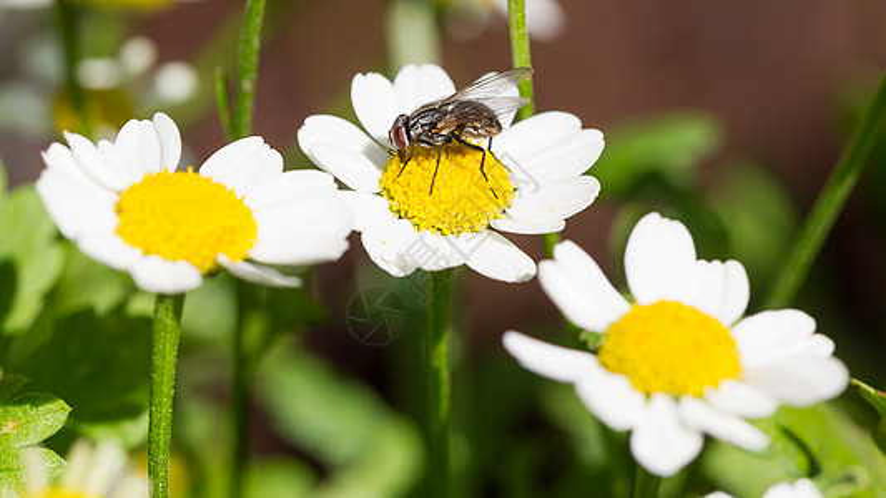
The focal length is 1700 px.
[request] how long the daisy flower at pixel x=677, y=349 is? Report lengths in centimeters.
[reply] Estimated 1.7 cm.
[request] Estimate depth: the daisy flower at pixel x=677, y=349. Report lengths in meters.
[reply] 0.091 m from the camera.
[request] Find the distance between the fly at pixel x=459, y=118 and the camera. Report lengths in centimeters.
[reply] I'd say 10.5 cm.
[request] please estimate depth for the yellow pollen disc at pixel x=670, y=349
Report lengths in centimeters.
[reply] Somewhere near 9.1 cm.
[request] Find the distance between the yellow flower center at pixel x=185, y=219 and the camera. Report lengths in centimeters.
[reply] 9.2 cm or so.
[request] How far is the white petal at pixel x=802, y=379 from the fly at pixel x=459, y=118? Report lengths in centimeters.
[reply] 2.9 cm or so.
